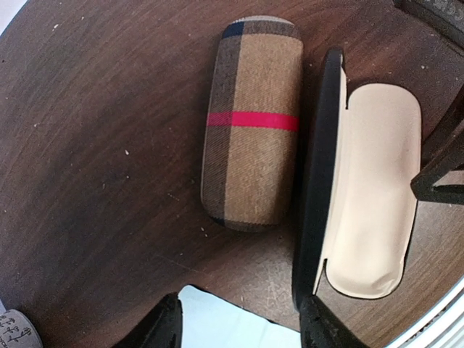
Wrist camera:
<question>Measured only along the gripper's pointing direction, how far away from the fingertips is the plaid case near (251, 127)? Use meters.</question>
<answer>0.083</answer>
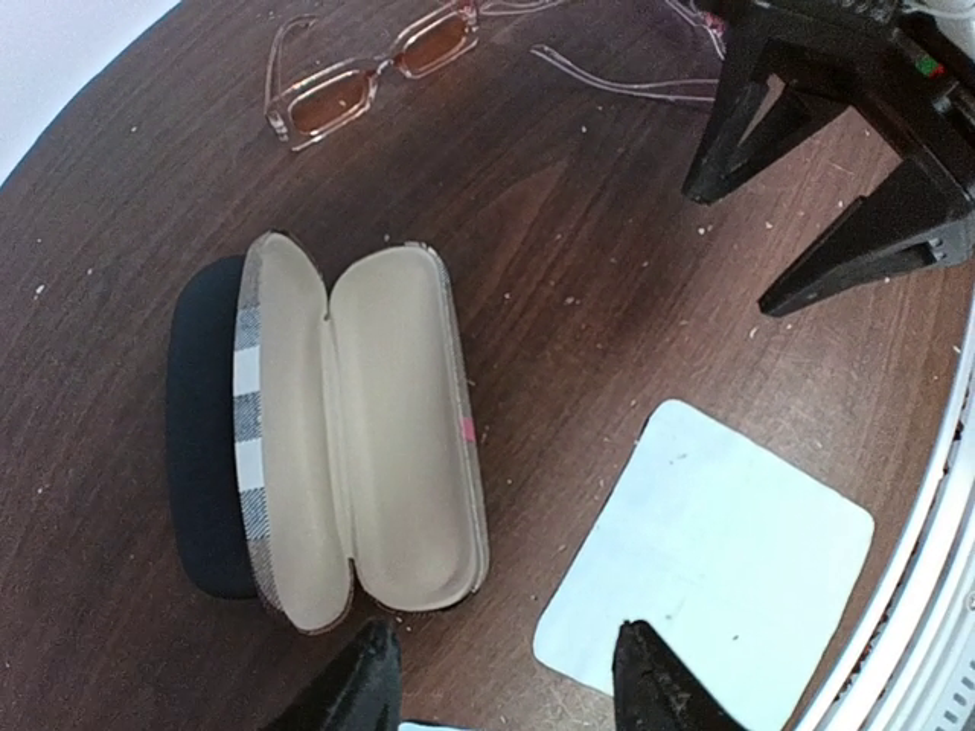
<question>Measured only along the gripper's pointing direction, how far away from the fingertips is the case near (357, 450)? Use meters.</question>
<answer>0.125</answer>
